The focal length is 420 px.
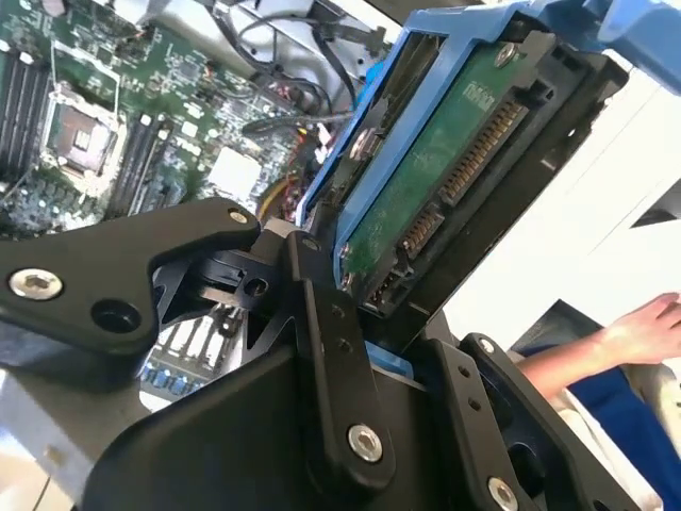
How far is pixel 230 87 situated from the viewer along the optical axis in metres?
0.436

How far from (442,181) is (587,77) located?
0.035m

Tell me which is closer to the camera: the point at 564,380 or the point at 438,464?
the point at 438,464

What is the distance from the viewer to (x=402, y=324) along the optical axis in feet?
0.364

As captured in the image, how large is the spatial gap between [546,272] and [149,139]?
0.529 m

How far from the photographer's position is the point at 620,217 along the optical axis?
0.537m

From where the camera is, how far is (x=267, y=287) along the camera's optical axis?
0.374ft

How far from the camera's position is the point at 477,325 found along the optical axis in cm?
62.3

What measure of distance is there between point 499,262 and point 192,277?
1.721ft

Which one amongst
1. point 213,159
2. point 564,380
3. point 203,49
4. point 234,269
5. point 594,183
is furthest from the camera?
point 564,380

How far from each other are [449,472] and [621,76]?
84mm

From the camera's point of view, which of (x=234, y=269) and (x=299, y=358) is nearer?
(x=299, y=358)

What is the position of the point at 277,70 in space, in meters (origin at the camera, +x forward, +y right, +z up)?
(0.430, -0.063, 0.187)

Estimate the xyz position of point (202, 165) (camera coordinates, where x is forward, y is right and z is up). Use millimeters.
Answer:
(471, -152, 98)

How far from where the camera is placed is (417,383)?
10.1 centimetres

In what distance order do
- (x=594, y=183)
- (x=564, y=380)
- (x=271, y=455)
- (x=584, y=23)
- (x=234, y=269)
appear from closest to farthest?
(x=271, y=455)
(x=584, y=23)
(x=234, y=269)
(x=594, y=183)
(x=564, y=380)

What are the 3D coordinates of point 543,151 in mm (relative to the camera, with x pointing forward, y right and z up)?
(90, 44, 22)

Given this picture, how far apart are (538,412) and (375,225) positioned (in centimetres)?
6.3

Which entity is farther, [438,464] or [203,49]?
[203,49]

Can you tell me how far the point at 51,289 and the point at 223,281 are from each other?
50 mm

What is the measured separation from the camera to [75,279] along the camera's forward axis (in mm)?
70

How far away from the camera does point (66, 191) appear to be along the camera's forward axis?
1.587 feet

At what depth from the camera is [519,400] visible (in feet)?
0.344
